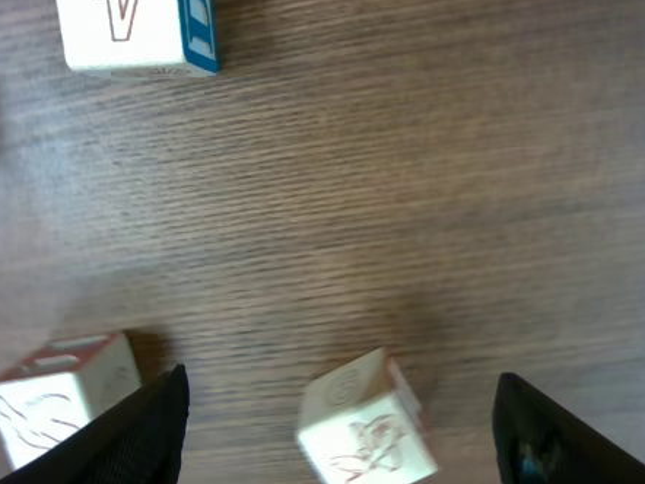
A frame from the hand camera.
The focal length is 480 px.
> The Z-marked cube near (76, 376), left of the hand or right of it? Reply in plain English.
Left, that's it.
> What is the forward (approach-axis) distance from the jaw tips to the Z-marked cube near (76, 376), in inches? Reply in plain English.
Looks like 1.3 inches.
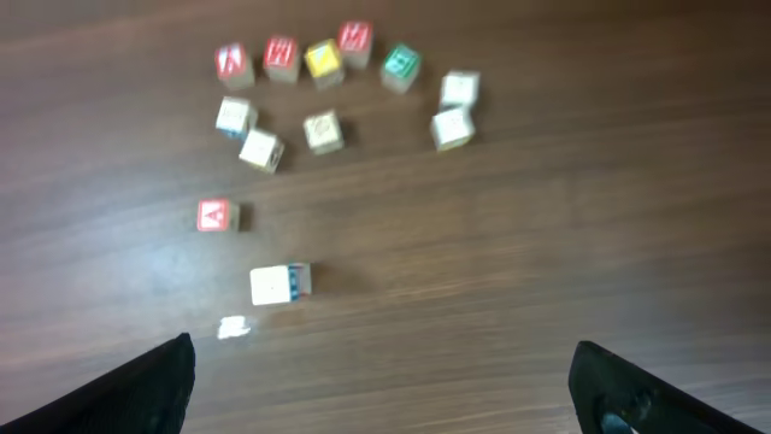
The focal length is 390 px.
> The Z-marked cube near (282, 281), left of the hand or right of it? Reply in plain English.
Left, that's it.
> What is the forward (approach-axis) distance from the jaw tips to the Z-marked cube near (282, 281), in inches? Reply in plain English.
Looks like 7.9 inches.
